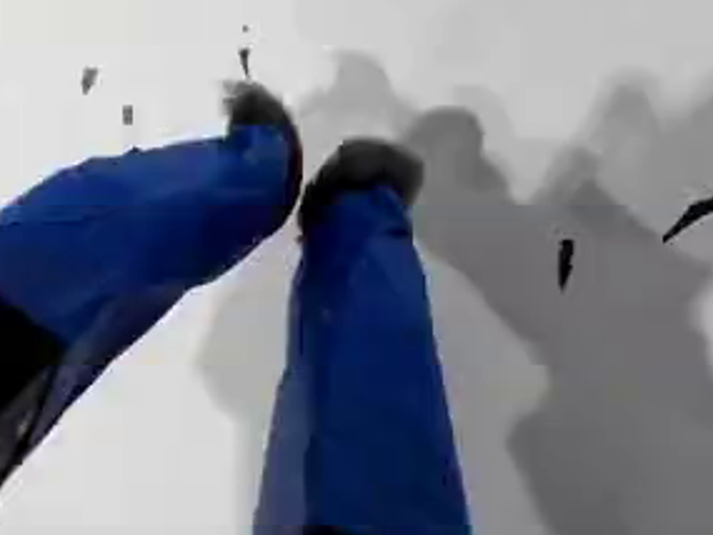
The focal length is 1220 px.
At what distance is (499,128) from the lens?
0.172 m

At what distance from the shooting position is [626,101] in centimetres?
16.1

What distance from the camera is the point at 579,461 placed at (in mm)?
179

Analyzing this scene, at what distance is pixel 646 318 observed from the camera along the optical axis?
168mm

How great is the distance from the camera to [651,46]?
15.8 centimetres

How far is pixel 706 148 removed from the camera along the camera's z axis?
158 mm

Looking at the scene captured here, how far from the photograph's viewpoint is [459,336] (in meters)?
0.181

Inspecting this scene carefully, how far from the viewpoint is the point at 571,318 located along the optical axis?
0.568ft
